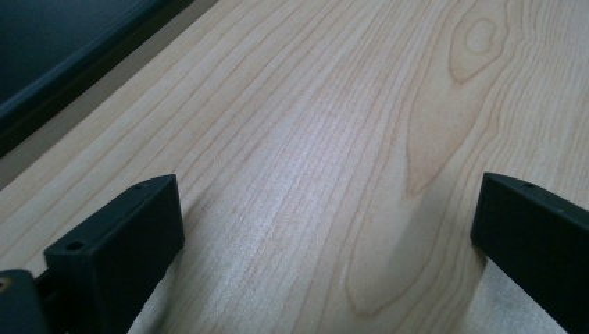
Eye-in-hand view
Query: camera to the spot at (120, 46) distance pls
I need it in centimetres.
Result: I'd estimate 13.8 centimetres.
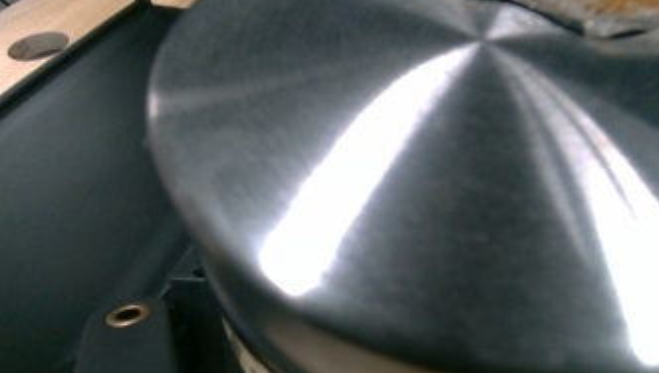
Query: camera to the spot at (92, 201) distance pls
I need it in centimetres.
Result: I'd estimate 24.7 centimetres.
